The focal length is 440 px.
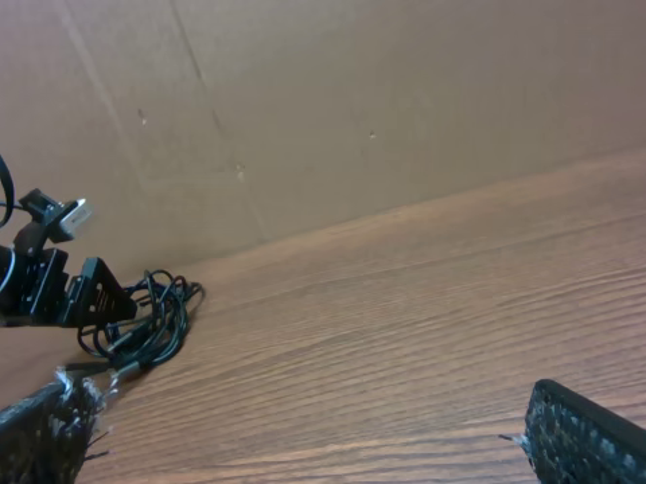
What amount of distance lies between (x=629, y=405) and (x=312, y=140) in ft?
1.47

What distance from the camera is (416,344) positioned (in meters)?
0.37

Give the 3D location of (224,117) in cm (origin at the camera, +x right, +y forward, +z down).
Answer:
(-13.3, 58.2, -16.7)

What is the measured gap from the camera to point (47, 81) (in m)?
0.57

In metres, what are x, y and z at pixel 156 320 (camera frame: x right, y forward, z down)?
(-0.184, 0.481, 0.087)

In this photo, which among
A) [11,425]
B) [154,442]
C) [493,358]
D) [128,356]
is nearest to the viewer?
[11,425]

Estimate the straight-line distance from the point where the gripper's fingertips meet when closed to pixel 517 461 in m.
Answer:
0.22

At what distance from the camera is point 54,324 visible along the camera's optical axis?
0.38 metres

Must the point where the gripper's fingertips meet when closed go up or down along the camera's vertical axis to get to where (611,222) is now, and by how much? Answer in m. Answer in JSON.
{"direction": "up", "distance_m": 0.054}

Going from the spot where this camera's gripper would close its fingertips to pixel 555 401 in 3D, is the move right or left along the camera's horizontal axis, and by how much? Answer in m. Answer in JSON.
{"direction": "right", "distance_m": 0.047}

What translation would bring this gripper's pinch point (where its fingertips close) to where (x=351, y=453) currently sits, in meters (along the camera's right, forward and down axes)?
(0.021, 0.201, 0.109)

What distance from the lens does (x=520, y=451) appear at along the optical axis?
0.863 ft

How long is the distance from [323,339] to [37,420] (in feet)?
1.15

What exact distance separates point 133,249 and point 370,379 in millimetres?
476

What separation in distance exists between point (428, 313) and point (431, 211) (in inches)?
8.42

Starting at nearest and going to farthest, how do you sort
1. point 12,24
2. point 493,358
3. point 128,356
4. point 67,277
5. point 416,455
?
1. point 416,455
2. point 493,358
3. point 67,277
4. point 128,356
5. point 12,24

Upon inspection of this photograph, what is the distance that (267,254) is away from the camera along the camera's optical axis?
0.62 meters

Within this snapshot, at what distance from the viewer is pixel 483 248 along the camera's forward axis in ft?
1.53

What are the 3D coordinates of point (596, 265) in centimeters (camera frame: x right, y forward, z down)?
(24.3, 39.0, 2.1)

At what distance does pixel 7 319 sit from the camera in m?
0.39

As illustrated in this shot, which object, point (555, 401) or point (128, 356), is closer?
point (555, 401)

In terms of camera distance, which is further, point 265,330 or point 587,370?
point 265,330

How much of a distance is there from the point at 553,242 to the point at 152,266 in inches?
22.06

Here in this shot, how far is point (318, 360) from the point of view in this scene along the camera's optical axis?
0.39 m

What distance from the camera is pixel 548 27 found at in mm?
519

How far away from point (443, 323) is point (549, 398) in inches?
12.02

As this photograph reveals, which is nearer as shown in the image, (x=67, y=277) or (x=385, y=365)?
(x=385, y=365)
